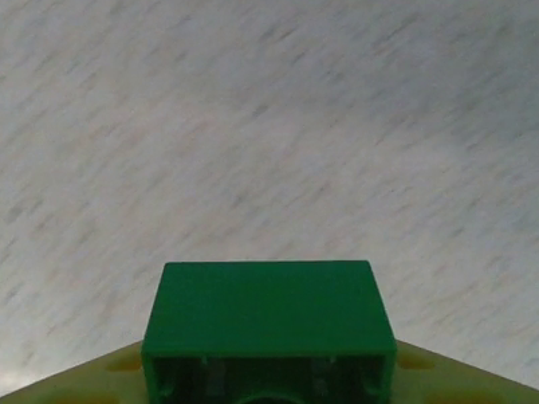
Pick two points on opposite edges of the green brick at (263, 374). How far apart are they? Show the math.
True size ≈ 3.2 cm
Edges: (145, 374), (390, 374)
Size in pixels = 390 - 145 = 245 px
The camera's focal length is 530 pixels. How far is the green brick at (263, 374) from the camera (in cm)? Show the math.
Distance from the camera = focal length × true size / size in pixels = 530 × 3.2 / 245 = 6.9 cm
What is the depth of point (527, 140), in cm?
22.5
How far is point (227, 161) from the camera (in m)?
0.220
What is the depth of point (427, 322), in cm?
22.5
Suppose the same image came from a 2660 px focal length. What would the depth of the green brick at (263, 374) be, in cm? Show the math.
Distance from the camera = focal length × true size / size in pixels = 2660 × 3.2 / 245 = 34.7 cm
